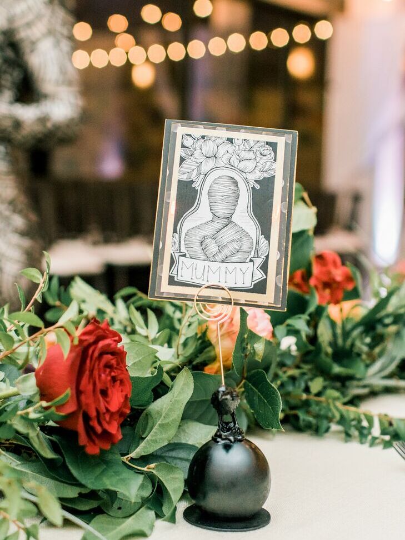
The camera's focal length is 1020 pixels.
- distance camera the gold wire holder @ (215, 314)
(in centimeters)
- The gold wire holder @ (215, 314) sits about 95.6 centimeters away.
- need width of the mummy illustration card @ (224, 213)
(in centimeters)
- Around 12.5 centimeters across.
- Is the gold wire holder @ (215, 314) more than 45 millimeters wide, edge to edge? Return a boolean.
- False
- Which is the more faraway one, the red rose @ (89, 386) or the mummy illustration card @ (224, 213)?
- The mummy illustration card is further away.
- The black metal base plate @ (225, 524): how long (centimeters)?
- Somewhere around 7.3 centimeters.
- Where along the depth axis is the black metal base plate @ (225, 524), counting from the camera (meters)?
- Approximately 0.877 meters.
